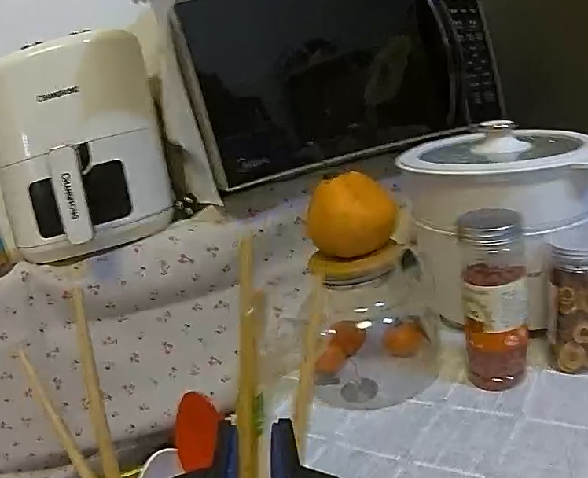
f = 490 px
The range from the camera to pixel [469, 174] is 404 millimeters.
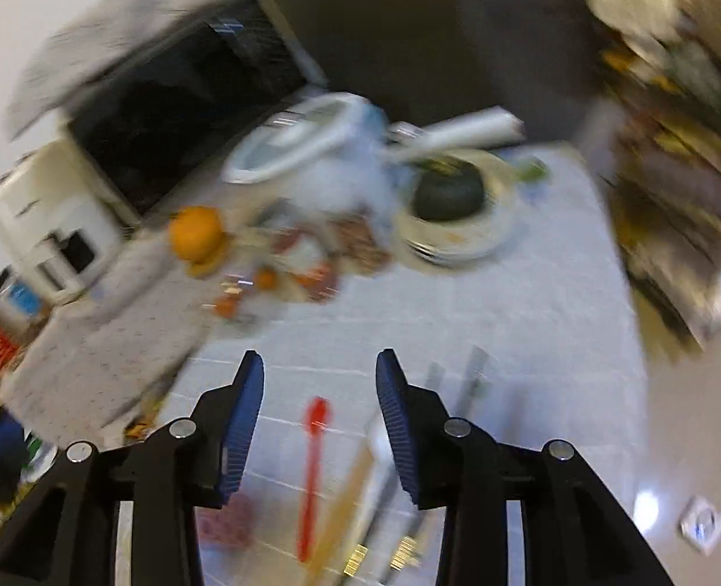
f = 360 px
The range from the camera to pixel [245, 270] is 486 millimeters.
